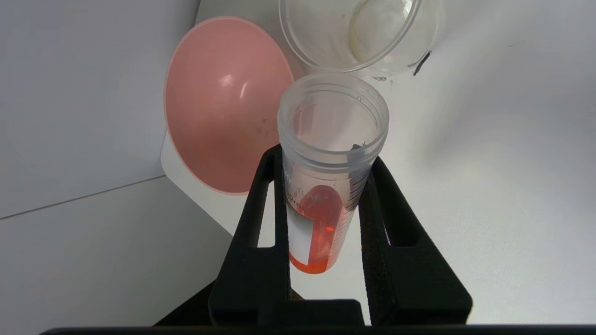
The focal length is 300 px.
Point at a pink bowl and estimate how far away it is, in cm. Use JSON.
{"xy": [228, 78], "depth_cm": 31.2}
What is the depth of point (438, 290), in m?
0.07
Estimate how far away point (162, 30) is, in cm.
32.4
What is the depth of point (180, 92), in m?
0.30
